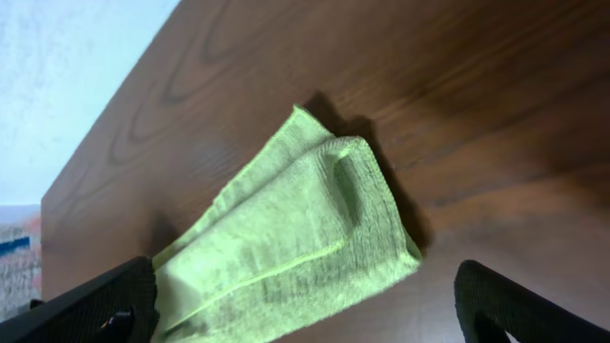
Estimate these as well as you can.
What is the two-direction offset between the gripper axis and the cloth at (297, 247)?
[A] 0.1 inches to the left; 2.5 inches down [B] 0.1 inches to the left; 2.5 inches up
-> A
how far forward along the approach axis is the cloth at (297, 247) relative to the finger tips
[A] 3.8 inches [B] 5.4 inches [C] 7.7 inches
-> A
